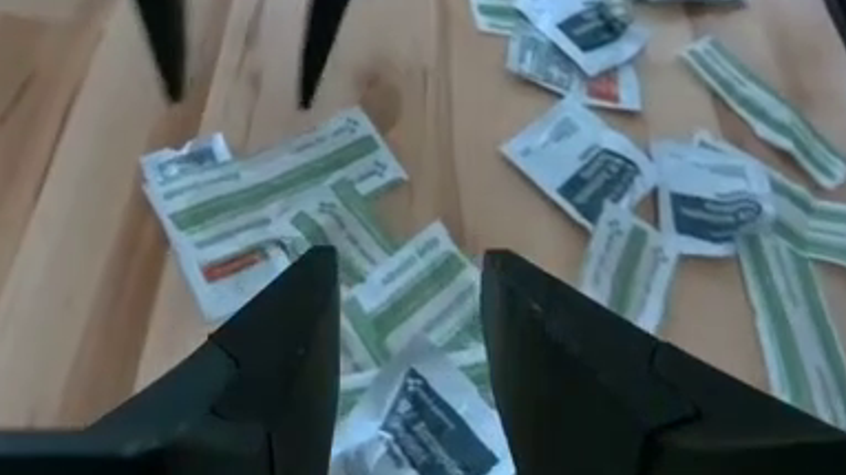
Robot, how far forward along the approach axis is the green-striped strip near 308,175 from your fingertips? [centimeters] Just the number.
13.9
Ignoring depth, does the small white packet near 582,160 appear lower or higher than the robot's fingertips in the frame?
higher
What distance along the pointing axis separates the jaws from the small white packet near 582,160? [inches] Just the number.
6.7
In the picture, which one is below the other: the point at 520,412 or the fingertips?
the point at 520,412
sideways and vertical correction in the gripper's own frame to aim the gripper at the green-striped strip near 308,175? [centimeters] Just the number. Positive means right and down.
(-2.7, +3.5)
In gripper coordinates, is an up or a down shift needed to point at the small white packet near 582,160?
down
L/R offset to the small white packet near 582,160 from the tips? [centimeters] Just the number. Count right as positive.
+8.0
